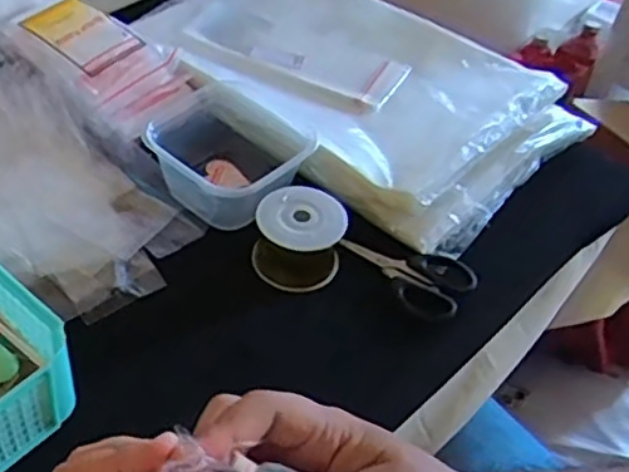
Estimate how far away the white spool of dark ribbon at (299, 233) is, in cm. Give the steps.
Edge pixels: (299, 185), (299, 293)
Physical size ≈ 8.2 cm
Size in pixels = 293 - 185 = 108 px
Focal length ≈ 770 px
Depth = focal length · physical size / size in pixels = 770 · 8.2 / 108 = 58.5 cm
